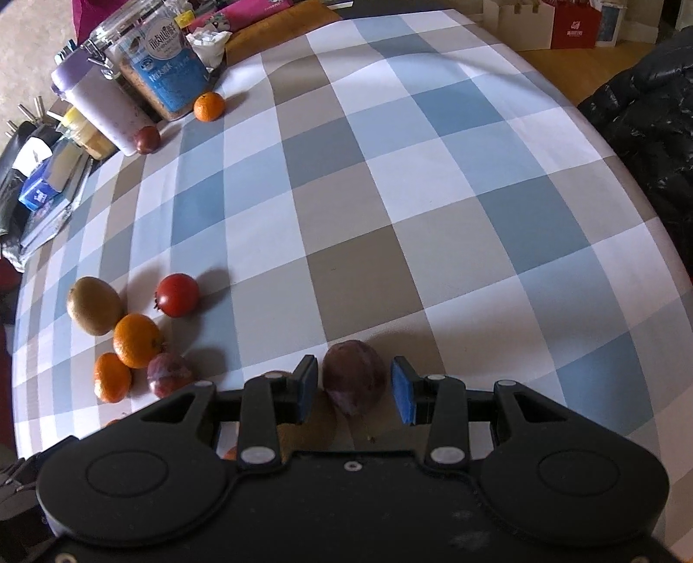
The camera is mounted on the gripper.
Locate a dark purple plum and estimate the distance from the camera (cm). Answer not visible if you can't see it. <354, 379>, 16 cm
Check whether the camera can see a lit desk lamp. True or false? False
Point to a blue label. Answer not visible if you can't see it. <163, 72>
